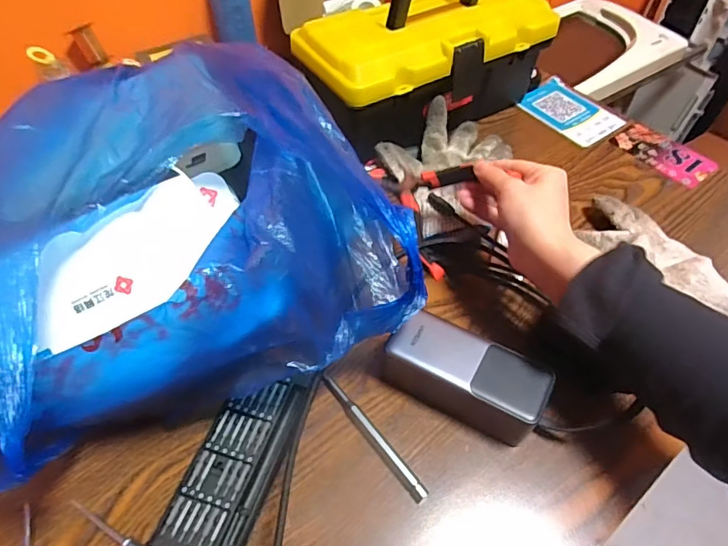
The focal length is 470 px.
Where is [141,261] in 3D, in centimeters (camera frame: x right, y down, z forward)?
(-14.7, -0.6, 31.7)

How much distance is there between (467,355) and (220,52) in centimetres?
32.8

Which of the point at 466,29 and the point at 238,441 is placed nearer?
the point at 238,441

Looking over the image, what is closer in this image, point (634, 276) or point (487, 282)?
point (634, 276)

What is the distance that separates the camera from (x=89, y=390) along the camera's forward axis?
0.971 feet

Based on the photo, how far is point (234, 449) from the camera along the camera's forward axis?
1.140ft

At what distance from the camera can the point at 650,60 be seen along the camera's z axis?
2.901 ft

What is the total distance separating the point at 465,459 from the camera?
1.166 feet

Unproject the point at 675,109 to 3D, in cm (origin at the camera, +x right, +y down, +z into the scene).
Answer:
(70.7, -36.6, 108.0)

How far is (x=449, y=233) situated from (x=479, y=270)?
0.048m

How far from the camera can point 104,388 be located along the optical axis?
11.84 inches

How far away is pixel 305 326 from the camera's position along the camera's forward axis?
30.5cm

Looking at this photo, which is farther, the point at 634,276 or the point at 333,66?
the point at 333,66

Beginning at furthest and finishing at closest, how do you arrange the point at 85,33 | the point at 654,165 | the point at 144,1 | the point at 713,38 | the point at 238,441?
the point at 713,38, the point at 144,1, the point at 654,165, the point at 85,33, the point at 238,441

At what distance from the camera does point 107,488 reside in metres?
0.340

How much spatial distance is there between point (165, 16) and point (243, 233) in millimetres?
767

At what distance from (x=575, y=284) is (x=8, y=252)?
0.348 meters

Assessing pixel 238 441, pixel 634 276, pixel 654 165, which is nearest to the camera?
pixel 634 276

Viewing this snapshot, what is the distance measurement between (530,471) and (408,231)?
0.222 m

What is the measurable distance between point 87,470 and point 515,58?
0.612 m

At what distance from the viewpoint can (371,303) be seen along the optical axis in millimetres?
361

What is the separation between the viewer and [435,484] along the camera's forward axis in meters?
0.344

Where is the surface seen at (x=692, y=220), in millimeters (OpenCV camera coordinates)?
(374, -57, 528)
